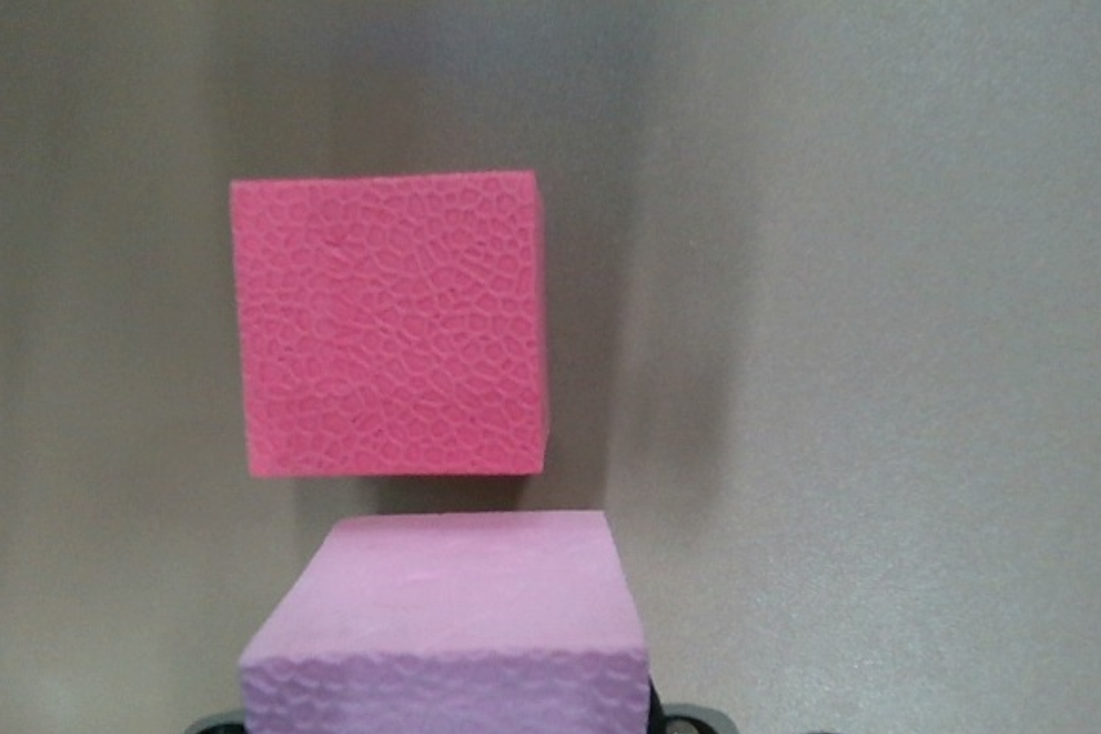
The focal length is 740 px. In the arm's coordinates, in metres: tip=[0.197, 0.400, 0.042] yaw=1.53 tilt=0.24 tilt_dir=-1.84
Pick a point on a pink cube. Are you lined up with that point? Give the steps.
Pink cube: pixel (445, 696)
Going straight down, the gripper lands at: (471, 662)
Offset right in the picture ≈ 0.013 m (measured in the arm's xy plane; from this camera angle, the point appears left of the landing spot)
Offset up in the picture ≈ 0.020 m (measured in the arm's xy plane; from this camera angle, the point appears below the landing spot)
Picture right, in the arm's axes = (cos(yaw), sin(yaw)) = (cos(1.53), sin(1.53)) = (0.041, 0.999)
Picture up, in the arm's axes = (-sin(yaw), cos(yaw)) = (-0.999, 0.041)
Move = offset right × picture right + offset up × picture up = 0.013 × (0.041, 0.999) + 0.020 × (-0.999, 0.041) = (-0.019, 0.014) m
Goal = tip + move = (0.197, 0.400) + (-0.019, 0.014) = (0.178, 0.414) m
Distance to move = √((-0.019)² + 0.014²) = 0.024 m
Lined up (within 0.02 m)? 0.024 ≥ 0.02, so no
